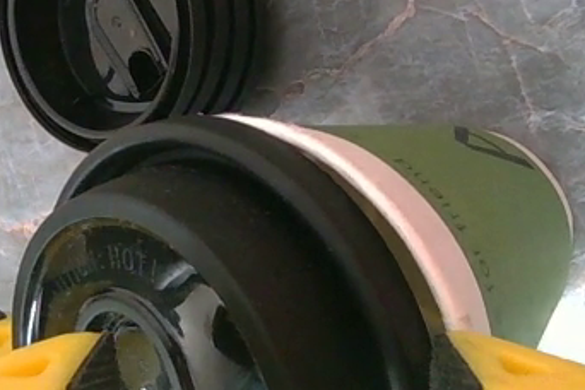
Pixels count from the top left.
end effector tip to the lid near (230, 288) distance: 1.2 cm
